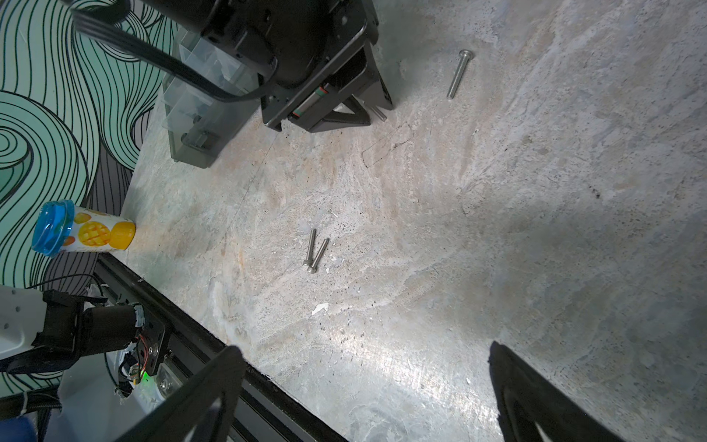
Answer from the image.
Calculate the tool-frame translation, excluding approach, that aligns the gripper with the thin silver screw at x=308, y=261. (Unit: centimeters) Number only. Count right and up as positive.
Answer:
-5.4, -6.3
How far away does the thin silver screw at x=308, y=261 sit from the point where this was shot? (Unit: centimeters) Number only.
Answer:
25.6
